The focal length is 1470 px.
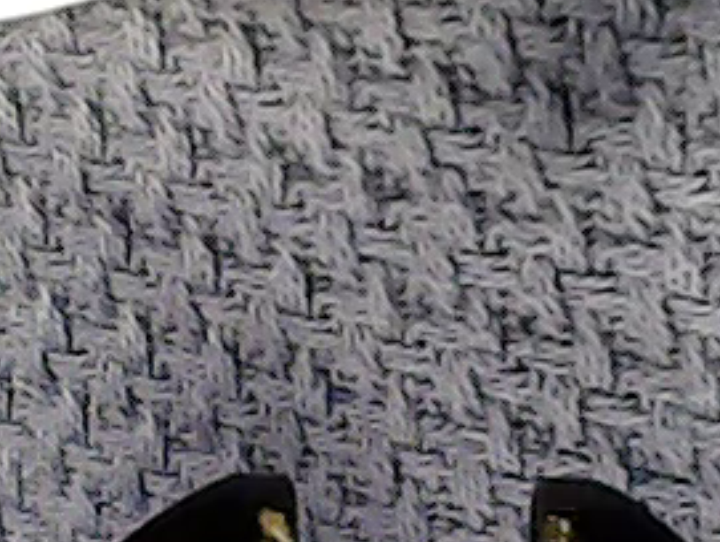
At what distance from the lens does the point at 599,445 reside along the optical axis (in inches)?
5.34

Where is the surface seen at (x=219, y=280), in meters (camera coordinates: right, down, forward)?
(-0.013, 0.001, 0.139)

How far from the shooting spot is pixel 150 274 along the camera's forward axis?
14.1 centimetres

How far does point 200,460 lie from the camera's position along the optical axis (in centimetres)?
14.4

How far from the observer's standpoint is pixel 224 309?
0.459ft

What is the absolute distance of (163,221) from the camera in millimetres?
139

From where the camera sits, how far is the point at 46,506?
0.150 meters

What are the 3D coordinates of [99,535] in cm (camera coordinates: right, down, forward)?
(-2.7, 2.8, 14.9)

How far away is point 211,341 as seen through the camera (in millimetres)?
141

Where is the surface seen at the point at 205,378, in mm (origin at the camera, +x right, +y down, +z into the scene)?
(-15, 11, 142)

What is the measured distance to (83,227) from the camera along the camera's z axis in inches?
5.56

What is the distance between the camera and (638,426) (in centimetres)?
13.4

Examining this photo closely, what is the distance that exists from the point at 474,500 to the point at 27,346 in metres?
0.047
